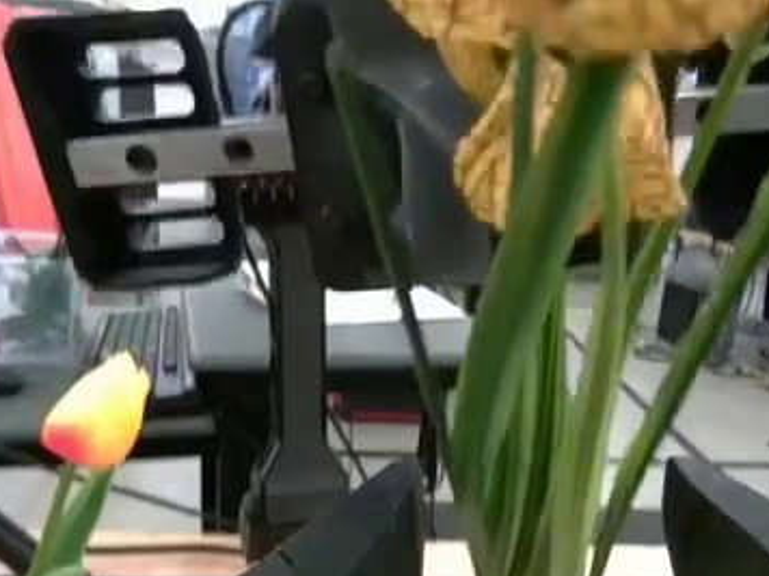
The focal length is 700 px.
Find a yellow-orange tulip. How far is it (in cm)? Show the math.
Location: (93, 421)
Endpoints: (72, 386), (132, 446)
Apparent size = sqrt((132 - 72)^2 + (446 - 386)^2) = 85 px
True size ≈ 3.1 cm
Depth = focal length * true size / apparent size = 700 * 3.1 / 85 = 25.5 cm
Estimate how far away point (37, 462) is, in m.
0.752
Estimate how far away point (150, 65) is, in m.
0.144
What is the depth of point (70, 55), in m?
0.139
